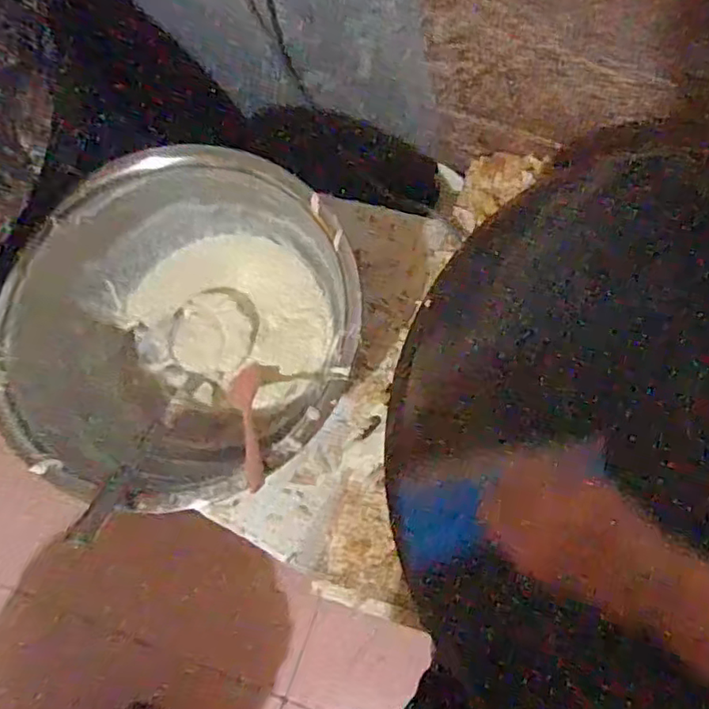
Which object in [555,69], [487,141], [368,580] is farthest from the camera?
[487,141]

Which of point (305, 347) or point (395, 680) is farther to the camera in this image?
point (395, 680)

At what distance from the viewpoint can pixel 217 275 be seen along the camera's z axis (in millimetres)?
817

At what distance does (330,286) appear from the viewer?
78.1 cm

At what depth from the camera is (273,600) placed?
123.7 centimetres

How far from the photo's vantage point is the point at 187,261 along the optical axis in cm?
81.6

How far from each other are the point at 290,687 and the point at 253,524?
2.030 ft

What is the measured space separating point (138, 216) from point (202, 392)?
0.706 ft

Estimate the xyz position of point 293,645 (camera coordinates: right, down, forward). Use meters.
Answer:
(-0.100, 0.545, 1.232)

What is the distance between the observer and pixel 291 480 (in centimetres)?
77.1

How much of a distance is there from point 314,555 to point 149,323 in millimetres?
346

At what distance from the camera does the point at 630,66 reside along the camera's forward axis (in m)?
0.571

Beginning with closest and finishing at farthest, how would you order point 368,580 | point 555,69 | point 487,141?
1. point 555,69
2. point 368,580
3. point 487,141

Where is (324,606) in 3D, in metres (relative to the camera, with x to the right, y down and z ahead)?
(-0.045, 0.485, 1.249)

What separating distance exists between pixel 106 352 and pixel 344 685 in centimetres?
79.1

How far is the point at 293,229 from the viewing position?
0.792 metres

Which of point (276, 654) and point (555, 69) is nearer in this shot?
point (555, 69)

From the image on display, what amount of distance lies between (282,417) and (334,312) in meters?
0.142

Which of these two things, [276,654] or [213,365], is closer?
[213,365]

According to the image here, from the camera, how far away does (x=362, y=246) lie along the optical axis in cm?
81.9

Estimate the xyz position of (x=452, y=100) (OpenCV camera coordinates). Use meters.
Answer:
(0.127, -0.322, 0.767)

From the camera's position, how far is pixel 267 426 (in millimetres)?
780
